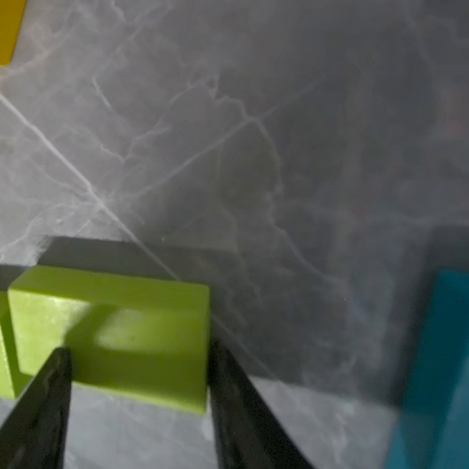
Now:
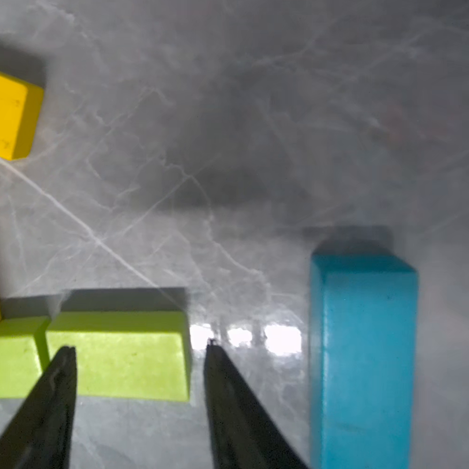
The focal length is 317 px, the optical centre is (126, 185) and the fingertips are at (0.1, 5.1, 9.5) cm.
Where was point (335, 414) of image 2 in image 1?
out of view
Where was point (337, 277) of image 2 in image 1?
out of view
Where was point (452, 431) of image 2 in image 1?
out of view
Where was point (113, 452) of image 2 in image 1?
[96, 468]
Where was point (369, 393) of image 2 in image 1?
out of view
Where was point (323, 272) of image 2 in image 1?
out of view
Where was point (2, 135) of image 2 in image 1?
out of view
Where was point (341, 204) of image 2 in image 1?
out of view
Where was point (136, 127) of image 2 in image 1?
[177, 30]
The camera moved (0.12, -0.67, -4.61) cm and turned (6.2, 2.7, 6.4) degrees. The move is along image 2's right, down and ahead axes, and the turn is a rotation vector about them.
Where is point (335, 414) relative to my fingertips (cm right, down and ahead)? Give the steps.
Match in image 1: out of view, so can't triangulate
Estimated depth ≈ 11.6 cm
Right of the camera ≈ 7.6 cm
Down from the camera ≈ 7.8 cm
Offset = (right, down, depth) - fingertips = (7.6, 7.8, 11.6) - (0.1, 5.1, 9.5) = (7.5, 2.7, 2.1) cm
Would the fingertips close on that exact spot? no
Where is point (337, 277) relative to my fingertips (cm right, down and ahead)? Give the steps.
Match in image 1: out of view, so can't triangulate
Estimated depth ≈ 10.9 cm
Right of the camera ≈ 7.2 cm
Down from the camera ≈ 2.9 cm
Offset = (right, down, depth) - fingertips = (7.2, 2.9, 10.9) - (0.1, 5.1, 9.5) = (7.1, -2.2, 1.4) cm
Would the fingertips close on that exact spot? no
